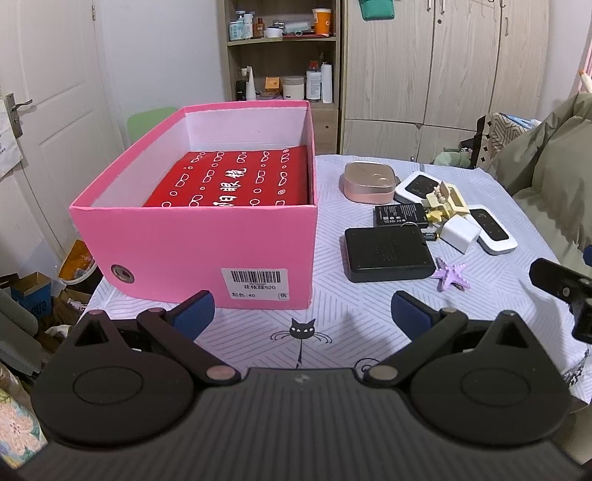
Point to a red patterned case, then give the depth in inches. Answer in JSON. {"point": [237, 178], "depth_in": 14.3}
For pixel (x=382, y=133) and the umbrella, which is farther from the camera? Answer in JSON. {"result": null}
